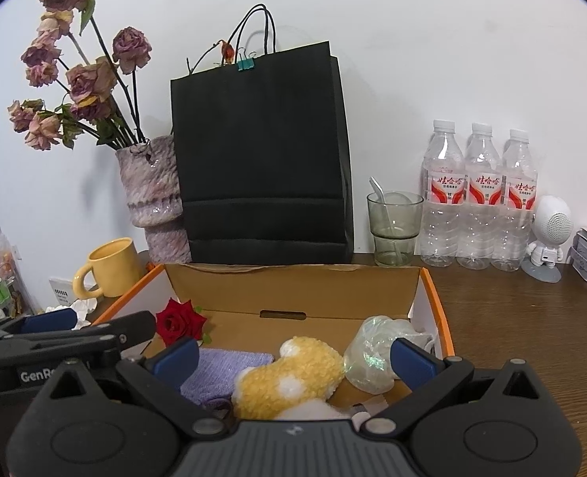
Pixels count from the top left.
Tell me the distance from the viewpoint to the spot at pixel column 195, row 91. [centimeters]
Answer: 37.8 cm
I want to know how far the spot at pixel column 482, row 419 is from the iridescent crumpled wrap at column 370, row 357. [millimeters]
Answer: 176 mm
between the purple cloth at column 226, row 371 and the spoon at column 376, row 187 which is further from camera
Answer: The spoon
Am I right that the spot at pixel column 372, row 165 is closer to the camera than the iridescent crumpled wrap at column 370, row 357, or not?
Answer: Nope
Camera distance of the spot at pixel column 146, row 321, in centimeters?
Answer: 16.0 cm
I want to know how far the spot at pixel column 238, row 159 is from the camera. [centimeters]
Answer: 39.6 cm
